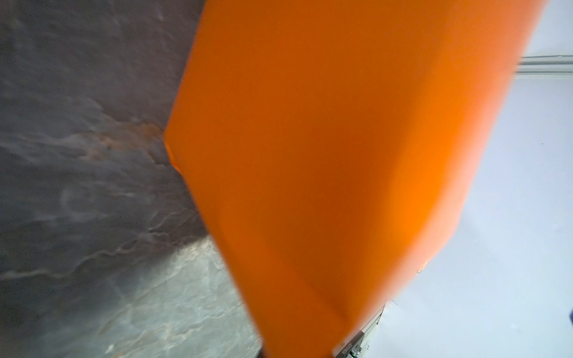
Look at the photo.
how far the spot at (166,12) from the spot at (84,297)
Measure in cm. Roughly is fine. about 9 centimetres
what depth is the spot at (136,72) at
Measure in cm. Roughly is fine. about 6 centimetres
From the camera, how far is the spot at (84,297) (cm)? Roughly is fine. about 7 centimetres
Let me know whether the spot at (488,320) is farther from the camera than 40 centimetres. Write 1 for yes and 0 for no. 1
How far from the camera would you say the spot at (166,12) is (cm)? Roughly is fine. about 6 centimetres
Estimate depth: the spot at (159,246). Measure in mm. about 82 millimetres
